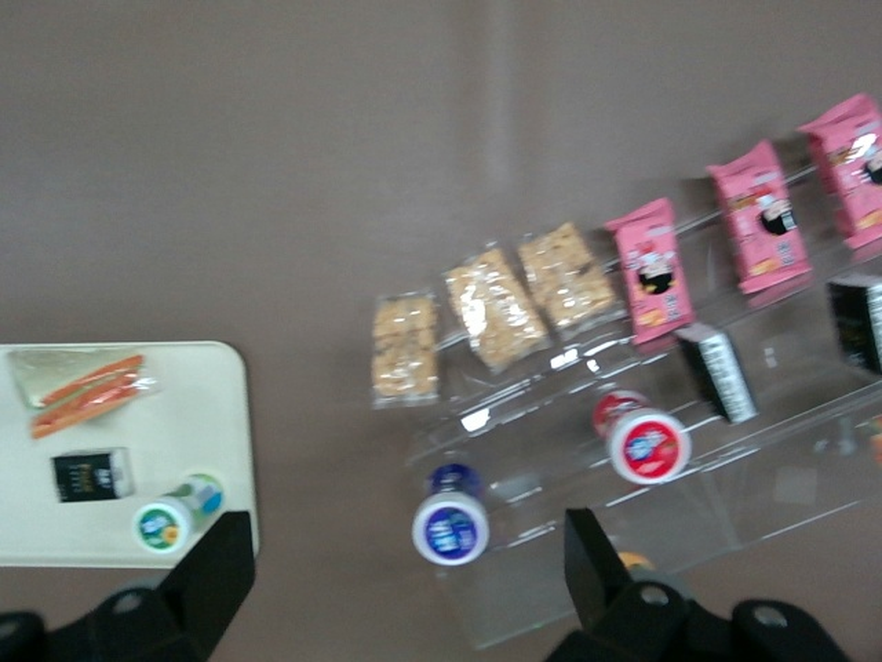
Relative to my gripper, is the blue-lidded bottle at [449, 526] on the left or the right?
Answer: right
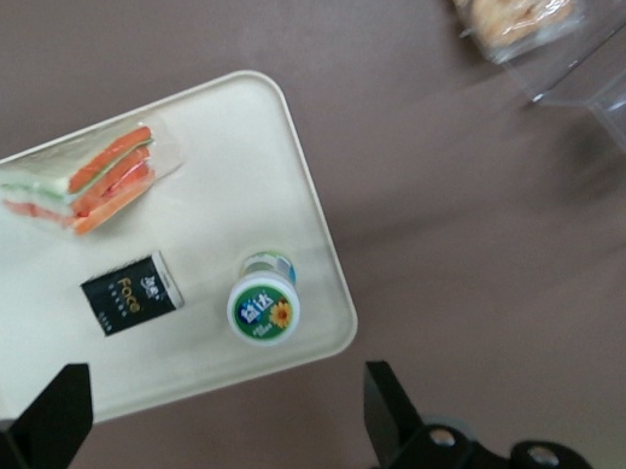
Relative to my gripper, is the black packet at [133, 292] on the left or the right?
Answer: left
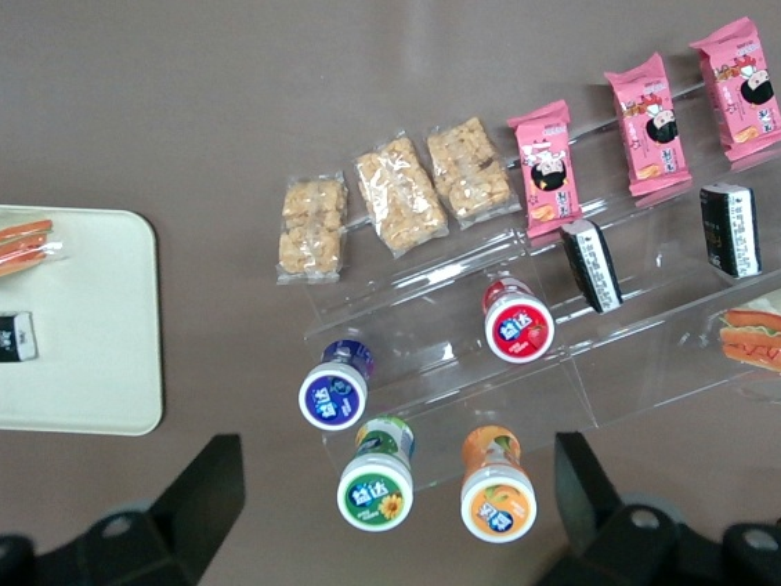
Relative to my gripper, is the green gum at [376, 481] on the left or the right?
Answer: left
